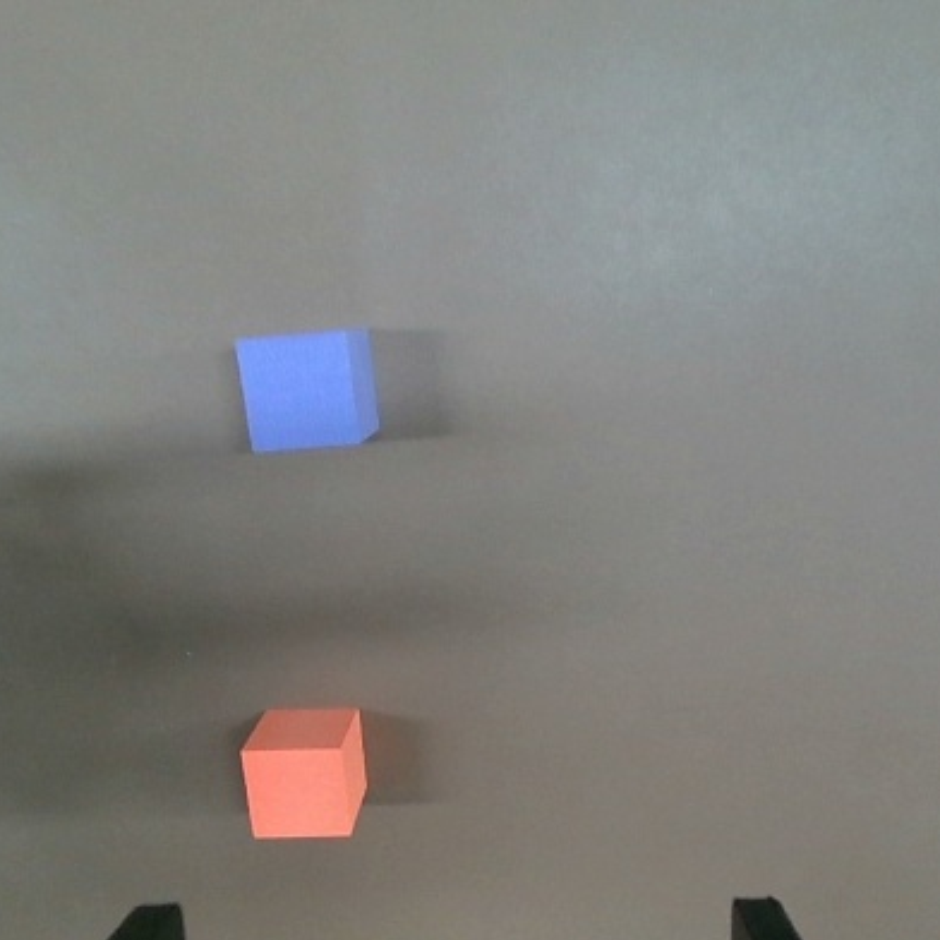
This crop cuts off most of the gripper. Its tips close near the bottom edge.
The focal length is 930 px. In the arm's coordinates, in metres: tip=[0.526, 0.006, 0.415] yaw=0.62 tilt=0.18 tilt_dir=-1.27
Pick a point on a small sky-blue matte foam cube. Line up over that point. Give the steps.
Small sky-blue matte foam cube: at (310, 382)
Where the gripper would land: (535, 486)
Error right in the image ≈ -0.117 m
Error up in the image ≈ 0.067 m
Image right, in the arm's axes = (cos(yaw), sin(yaw)) = (cos(0.62), sin(0.62)) = (0.814, 0.581)
Image up, in the arm's axes = (-sin(yaw), cos(yaw)) = (-0.581, 0.814)
Move = error right · image right + error up · image up = -0.117 · (0.814, 0.581) + 0.067 · (-0.581, 0.814) = (-0.134, -0.013) m
New position = tip + move = (0.526, 0.006) + (-0.134, -0.013) = (0.392, -0.007) m
Length of the move = √((-0.134)² + (-0.013)²) = 0.135 m
Already lined up (within 0.02 m)? 0.135 ≥ 0.02, so no
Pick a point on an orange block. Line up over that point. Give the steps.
Orange block: at (305, 756)
Where the gripper would land: (535, 486)
Error right in the image ≈ -0.136 m
Error up in the image ≈ -0.153 m
Image right, in the arm's axes = (cos(yaw), sin(yaw)) = (cos(0.62), sin(0.62)) = (0.814, 0.581)
Image up, in the arm's axes = (-sin(yaw), cos(yaw)) = (-0.581, 0.814)
Move = error right · image right + error up · image up = -0.136 · (0.814, 0.581) + (-0.153) · (-0.581, 0.814) = (-0.022, -0.204) m
New position = tip + move = (0.526, 0.006) + (-0.022, -0.204) = (0.504, -0.198) m
Length of the move = √((-0.022)² + (-0.204)²) = 0.205 m
Already lined up (within 0.02 m)? 0.205 ≥ 0.02, so no
